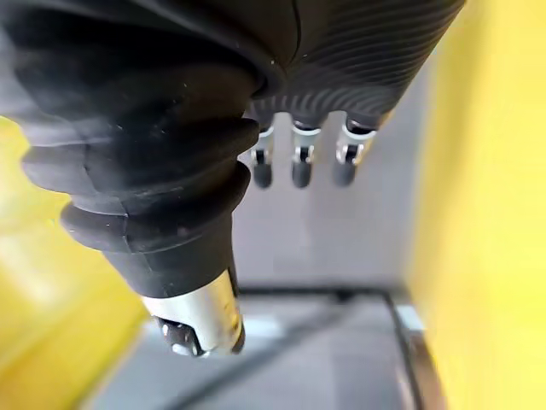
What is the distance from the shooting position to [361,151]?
17.1cm

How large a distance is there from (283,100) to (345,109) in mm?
28

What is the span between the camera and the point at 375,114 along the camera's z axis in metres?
0.114

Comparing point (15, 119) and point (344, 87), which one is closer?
point (15, 119)

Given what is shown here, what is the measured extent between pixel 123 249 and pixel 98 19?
0.147 ft

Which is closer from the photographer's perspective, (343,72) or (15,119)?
(15,119)

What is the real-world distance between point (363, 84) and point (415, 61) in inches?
0.64

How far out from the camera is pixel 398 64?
0.078 metres

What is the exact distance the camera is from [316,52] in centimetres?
7.3

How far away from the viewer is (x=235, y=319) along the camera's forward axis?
9.8 cm

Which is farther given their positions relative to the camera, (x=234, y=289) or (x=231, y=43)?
(x=234, y=289)

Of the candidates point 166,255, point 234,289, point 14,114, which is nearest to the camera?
point 14,114

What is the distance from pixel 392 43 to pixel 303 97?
0.038 m

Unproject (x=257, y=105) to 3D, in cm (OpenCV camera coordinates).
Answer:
(-0.3, -4.4, 10.5)

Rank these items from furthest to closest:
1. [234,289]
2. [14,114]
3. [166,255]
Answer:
1. [234,289]
2. [166,255]
3. [14,114]

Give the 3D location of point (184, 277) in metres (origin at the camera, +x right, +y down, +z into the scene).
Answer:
(-0.024, 0.018, 0.077)

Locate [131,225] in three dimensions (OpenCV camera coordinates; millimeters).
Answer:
(-31, 2, 60)

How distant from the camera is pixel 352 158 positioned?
0.579 feet

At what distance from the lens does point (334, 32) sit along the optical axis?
0.064 metres

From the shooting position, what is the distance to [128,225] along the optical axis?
0.060 meters

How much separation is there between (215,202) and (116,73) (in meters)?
0.035

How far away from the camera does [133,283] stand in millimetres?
73
